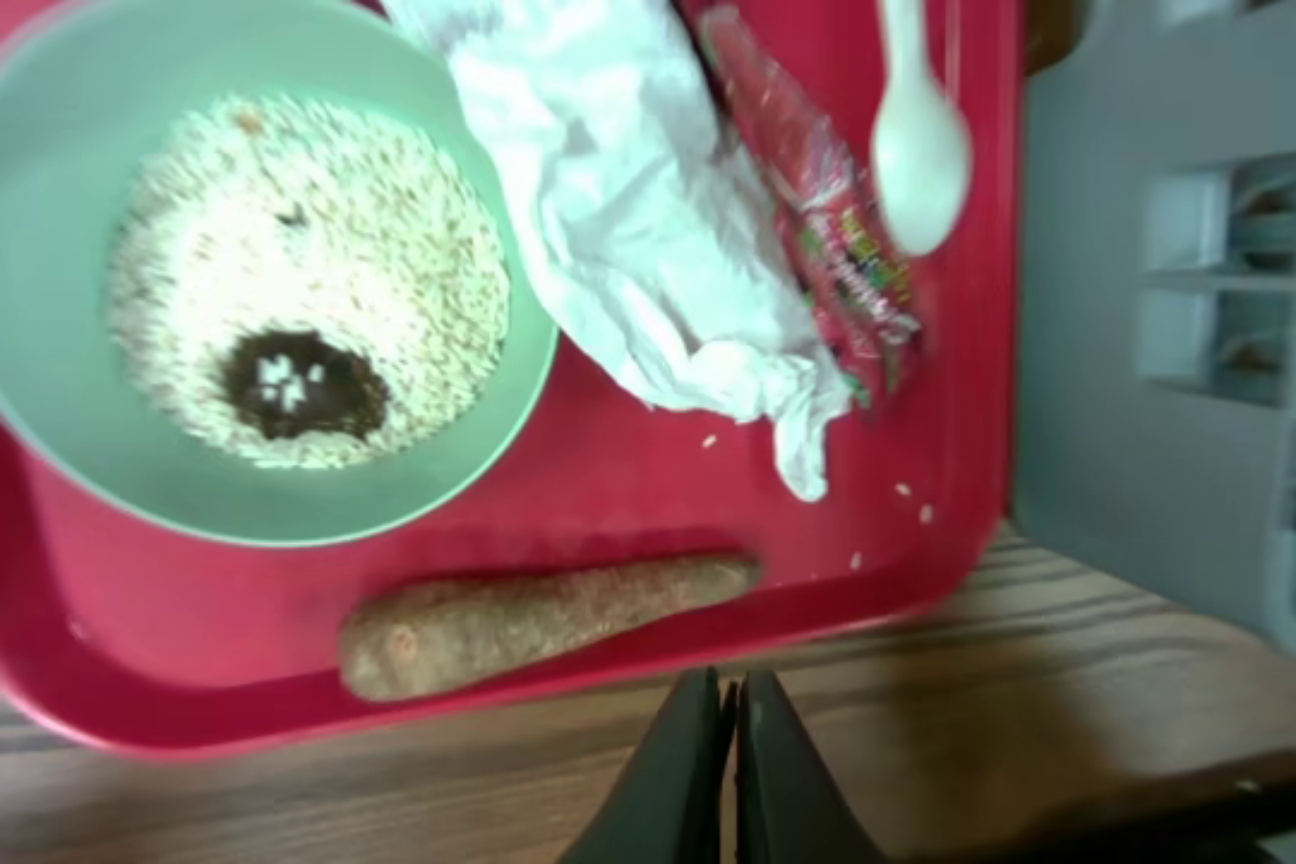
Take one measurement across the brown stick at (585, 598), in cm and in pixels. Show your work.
True span ≈ 12.2 cm
Edges: (340, 660), (754, 556)
Span in pixels = sqrt((754 - 340)^2 + (660 - 556)^2) = 427 px
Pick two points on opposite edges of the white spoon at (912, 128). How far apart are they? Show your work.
True span ≈ 3.0 cm
Edges: (874, 128), (966, 128)
Span in pixels = 966 - 874 = 92 px
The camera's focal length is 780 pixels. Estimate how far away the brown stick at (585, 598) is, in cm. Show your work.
Depth = focal length * true span / span in pixels = 780 * 12.2 / 427 = 22.3 cm
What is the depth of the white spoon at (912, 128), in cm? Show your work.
Depth = focal length * true span / span in pixels = 780 * 3.0 / 92 = 25.4 cm
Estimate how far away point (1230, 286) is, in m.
0.20
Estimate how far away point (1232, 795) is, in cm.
36.2
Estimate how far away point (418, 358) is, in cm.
20.3
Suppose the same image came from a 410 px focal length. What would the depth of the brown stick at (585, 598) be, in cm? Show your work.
Depth = focal length * true span / span in pixels = 410 * 12.2 / 427 = 11.7 cm
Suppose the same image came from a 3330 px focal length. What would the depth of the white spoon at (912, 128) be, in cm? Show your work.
Depth = focal length * true span / span in pixels = 3330 * 3.0 / 92 = 108.6 cm
